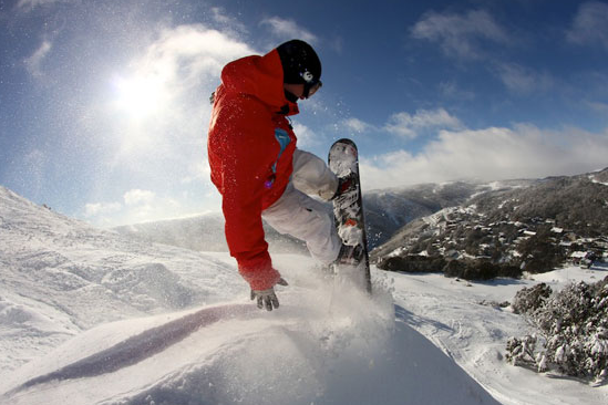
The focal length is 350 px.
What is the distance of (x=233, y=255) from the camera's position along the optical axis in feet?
8.24

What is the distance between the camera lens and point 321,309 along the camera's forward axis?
8.55ft

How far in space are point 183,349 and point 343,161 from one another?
3.11 meters

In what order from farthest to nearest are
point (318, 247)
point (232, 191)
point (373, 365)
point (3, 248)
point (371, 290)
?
point (3, 248) > point (318, 247) > point (371, 290) > point (232, 191) > point (373, 365)

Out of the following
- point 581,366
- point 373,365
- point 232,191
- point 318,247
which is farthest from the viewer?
point 581,366

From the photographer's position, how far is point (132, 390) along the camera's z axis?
1359 millimetres

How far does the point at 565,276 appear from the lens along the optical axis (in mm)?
45139

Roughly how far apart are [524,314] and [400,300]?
571 cm

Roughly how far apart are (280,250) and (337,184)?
6.22 metres

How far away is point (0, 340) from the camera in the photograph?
3.31 meters

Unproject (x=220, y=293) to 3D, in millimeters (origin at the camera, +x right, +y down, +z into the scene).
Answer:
(-1391, 1542, 5958)

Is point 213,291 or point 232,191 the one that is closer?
point 232,191

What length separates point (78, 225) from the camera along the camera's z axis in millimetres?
8998

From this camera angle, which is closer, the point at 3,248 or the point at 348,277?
the point at 348,277

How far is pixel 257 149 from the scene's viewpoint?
2.59 m

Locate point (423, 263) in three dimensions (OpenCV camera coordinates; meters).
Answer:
(12.91, 6.63, 37.21)

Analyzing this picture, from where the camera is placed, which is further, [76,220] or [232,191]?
[76,220]

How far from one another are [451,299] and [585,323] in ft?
24.4

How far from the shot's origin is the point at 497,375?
950 cm

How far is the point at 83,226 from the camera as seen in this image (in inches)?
354

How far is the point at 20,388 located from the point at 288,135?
2.29 meters

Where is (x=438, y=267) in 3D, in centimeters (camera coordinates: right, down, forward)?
(1410, 680, 3618)

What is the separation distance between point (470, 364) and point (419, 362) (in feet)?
32.1
